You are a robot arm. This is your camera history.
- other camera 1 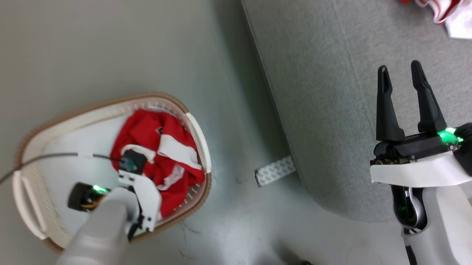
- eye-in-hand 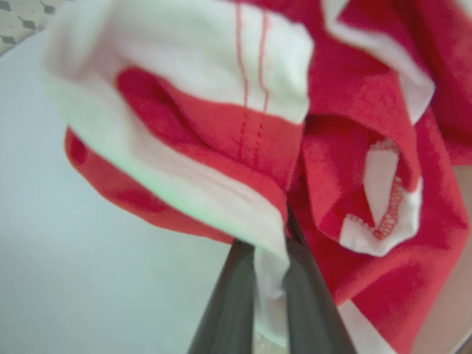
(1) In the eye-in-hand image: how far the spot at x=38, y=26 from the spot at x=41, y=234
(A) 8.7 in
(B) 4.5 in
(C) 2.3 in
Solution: B
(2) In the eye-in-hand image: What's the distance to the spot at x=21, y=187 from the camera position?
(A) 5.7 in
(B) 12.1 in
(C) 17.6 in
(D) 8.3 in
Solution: A
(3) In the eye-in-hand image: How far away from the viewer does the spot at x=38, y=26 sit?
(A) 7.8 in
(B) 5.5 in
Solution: B
